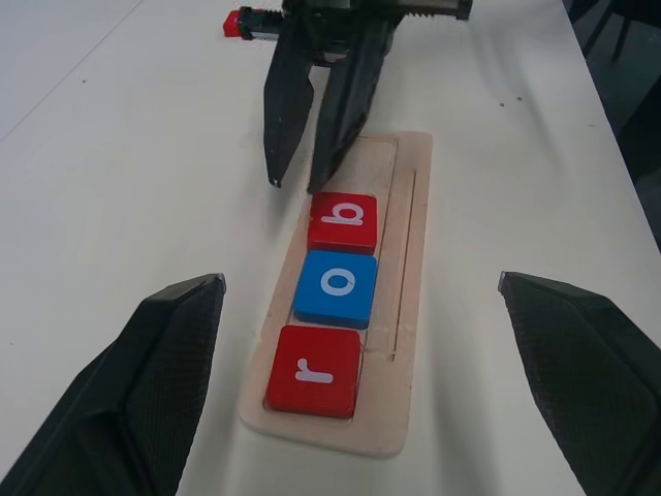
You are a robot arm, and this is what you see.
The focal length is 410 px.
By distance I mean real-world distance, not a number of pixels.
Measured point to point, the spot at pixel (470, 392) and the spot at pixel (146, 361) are 11.5 cm apart.
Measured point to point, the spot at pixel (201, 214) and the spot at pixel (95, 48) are 23.3 cm apart.
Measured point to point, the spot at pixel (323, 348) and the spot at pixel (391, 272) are 4.4 cm apart.
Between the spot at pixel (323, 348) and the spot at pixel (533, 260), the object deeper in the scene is the spot at pixel (533, 260).
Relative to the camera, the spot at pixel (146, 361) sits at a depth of 6.5 cm.
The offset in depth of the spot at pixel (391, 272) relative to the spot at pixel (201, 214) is -4.1 cm.
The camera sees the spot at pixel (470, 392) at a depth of 14.2 cm.
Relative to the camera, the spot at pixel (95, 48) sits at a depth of 32.9 cm.
